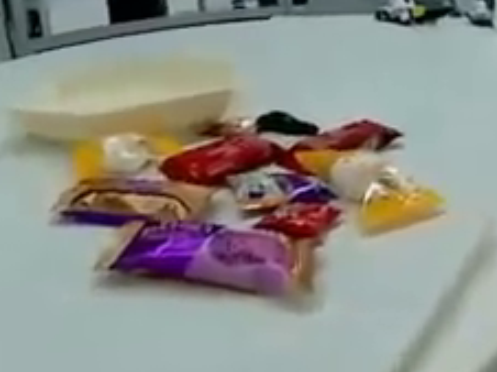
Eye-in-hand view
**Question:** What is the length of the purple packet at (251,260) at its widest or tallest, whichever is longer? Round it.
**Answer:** 8cm

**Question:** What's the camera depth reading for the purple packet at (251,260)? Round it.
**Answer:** 18cm

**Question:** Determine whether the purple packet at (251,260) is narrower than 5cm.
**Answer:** Yes

